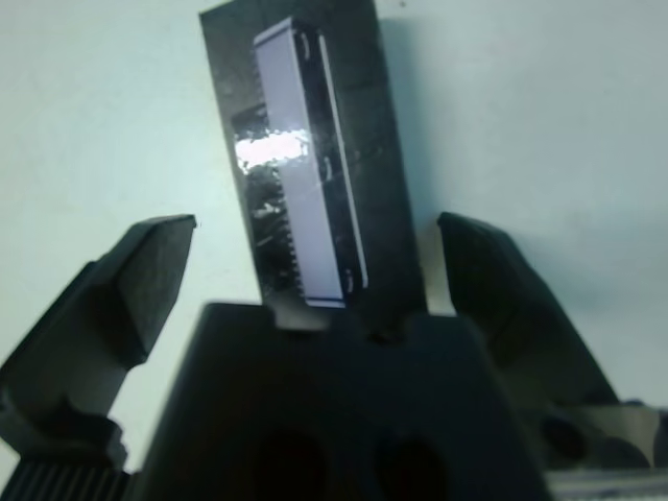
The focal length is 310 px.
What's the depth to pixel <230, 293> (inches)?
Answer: 5.4 inches
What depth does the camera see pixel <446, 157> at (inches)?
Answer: 4.2 inches
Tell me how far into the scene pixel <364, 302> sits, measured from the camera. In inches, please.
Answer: 3.7 inches
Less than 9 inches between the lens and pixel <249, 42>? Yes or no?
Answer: yes
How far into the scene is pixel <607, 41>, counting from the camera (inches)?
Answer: 3.5 inches
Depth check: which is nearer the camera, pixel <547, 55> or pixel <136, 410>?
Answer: pixel <547, 55>
